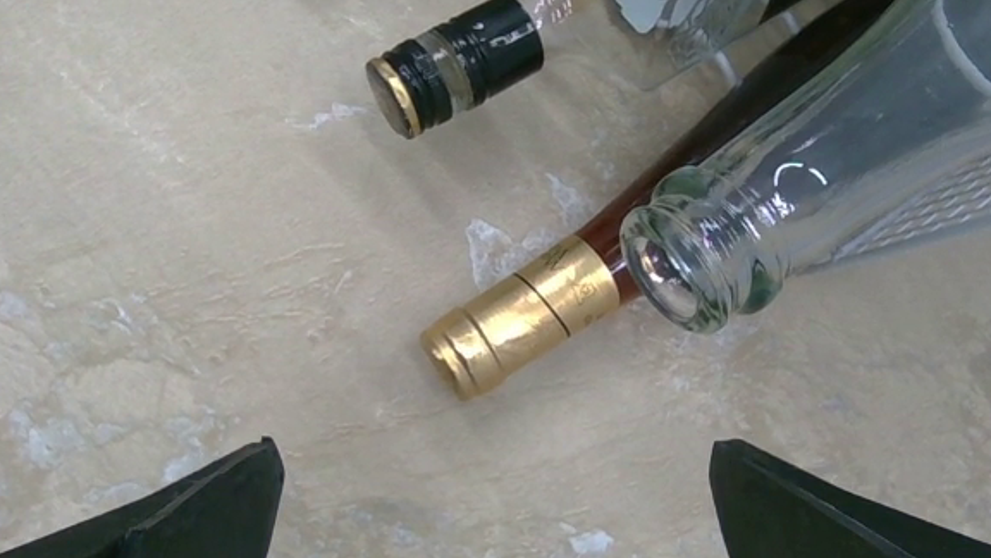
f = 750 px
Q1. How far would the fingers have to move in a straight line to touch the bottle at (572, 286)?
(A) 7.1 cm
(B) 10.6 cm
(C) 16.0 cm
A1. B

